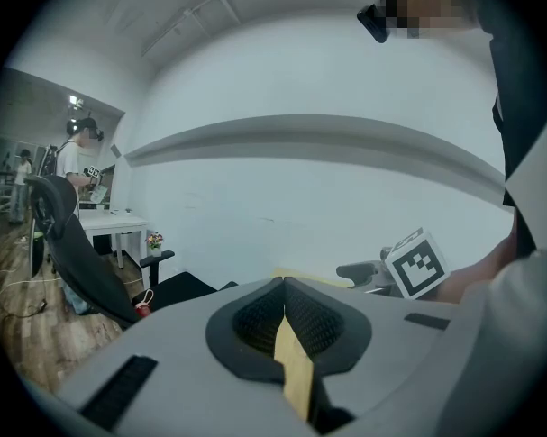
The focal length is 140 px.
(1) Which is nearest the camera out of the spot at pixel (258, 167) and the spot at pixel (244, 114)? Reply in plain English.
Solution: Of the spot at pixel (258, 167) and the spot at pixel (244, 114), the one in front from the camera's view is the spot at pixel (244, 114).
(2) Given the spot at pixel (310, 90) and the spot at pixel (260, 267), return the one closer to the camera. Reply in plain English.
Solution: In the comparison between the spot at pixel (310, 90) and the spot at pixel (260, 267), the closer to the camera is the spot at pixel (310, 90).
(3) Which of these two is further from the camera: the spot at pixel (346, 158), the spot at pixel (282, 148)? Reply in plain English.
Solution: When the spot at pixel (346, 158) and the spot at pixel (282, 148) are compared by camera distance, the farther is the spot at pixel (282, 148).
